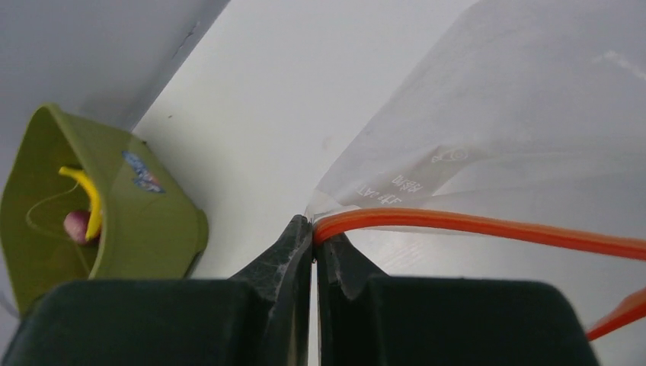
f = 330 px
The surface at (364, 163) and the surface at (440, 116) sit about 100 millimeters from each other.
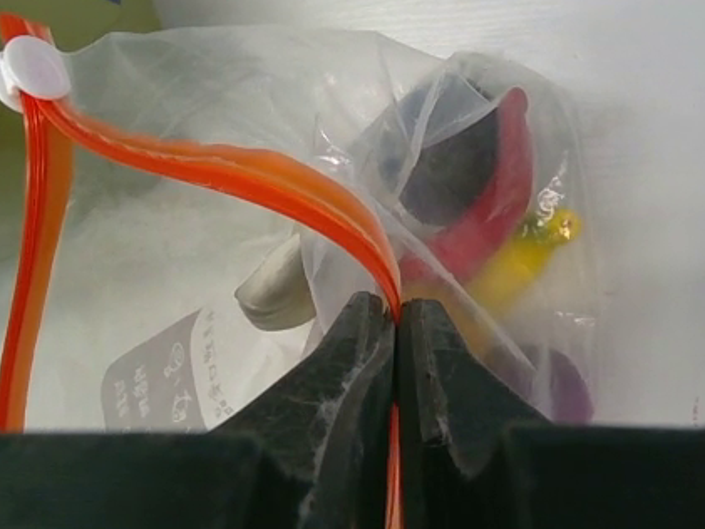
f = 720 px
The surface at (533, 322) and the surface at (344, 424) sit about 260 millimeters from each other.
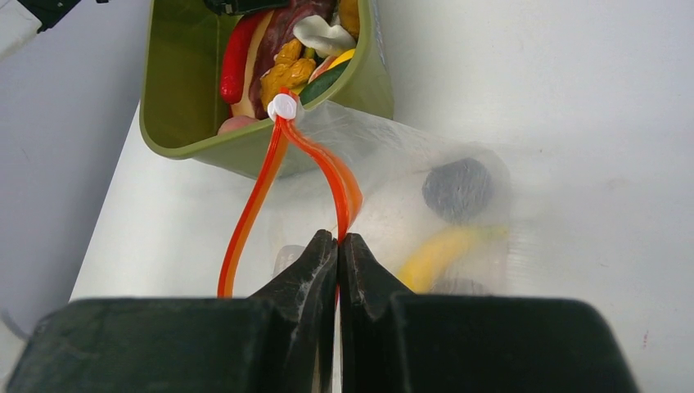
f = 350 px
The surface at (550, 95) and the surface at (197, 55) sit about 439 millimeters from each other.
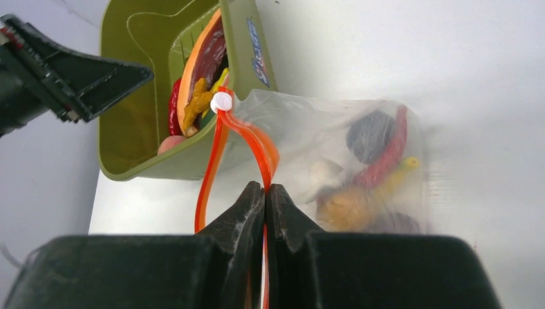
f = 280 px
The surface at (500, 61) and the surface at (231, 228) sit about 389 millimeters from each other.
